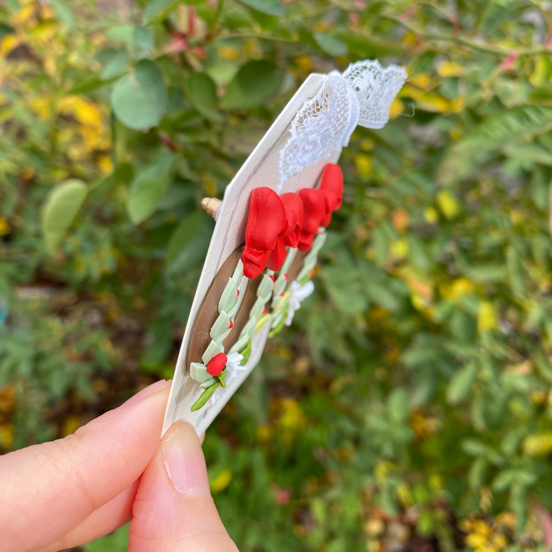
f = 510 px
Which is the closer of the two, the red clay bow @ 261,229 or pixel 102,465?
red clay bow @ 261,229
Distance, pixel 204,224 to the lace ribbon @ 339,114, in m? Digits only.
0.058
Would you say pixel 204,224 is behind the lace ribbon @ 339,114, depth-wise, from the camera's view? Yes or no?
Yes.
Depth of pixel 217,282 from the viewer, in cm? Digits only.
9.3
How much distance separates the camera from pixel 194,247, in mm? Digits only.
139
